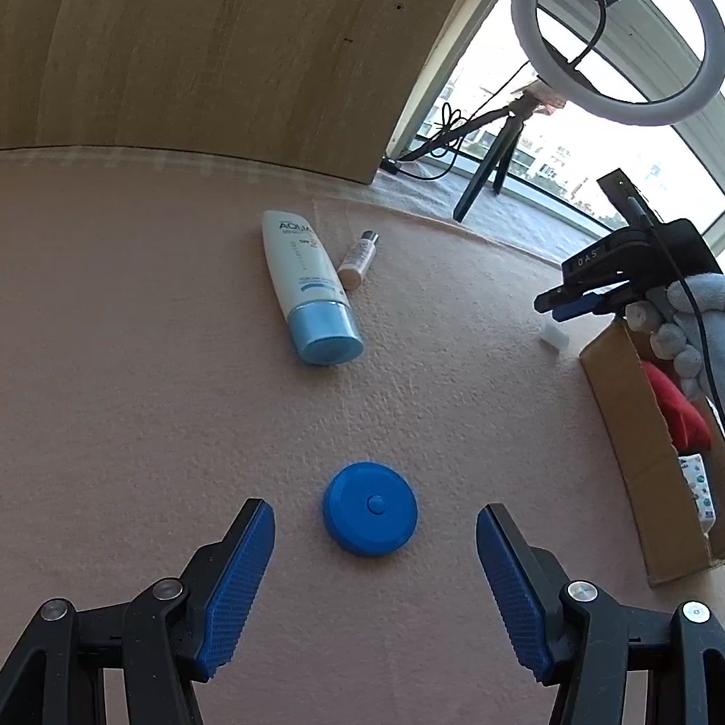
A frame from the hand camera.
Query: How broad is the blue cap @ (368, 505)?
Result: About 50 millimetres across.
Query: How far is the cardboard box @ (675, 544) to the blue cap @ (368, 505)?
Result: My estimate is 266 millimetres.
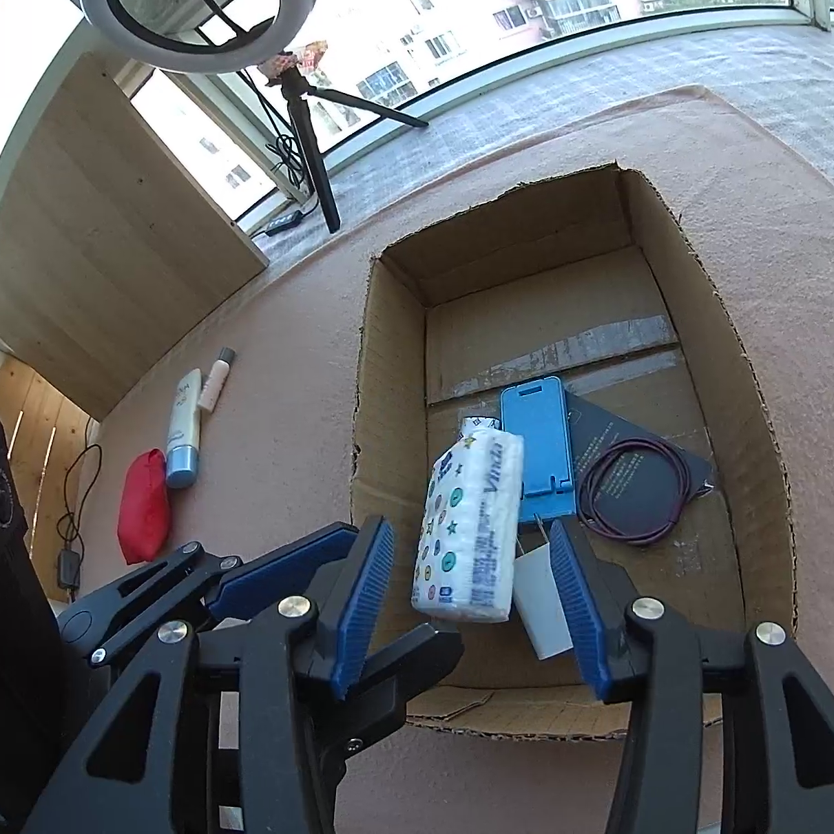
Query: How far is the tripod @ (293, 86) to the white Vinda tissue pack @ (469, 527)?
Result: My estimate is 471 millimetres.
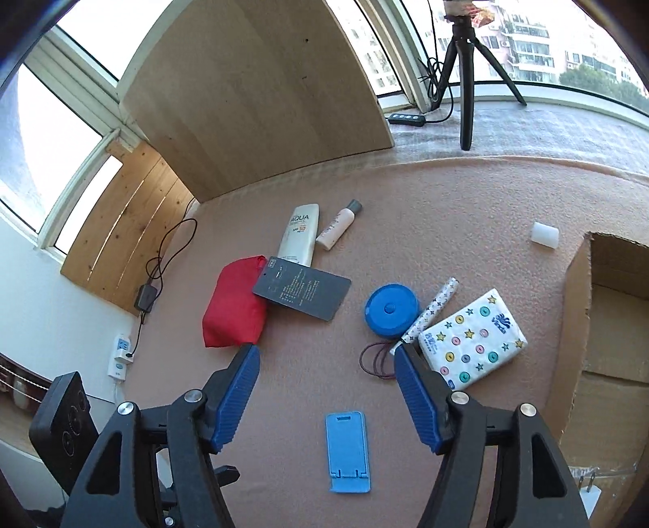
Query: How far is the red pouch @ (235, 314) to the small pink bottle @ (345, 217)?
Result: My estimate is 176 millimetres.
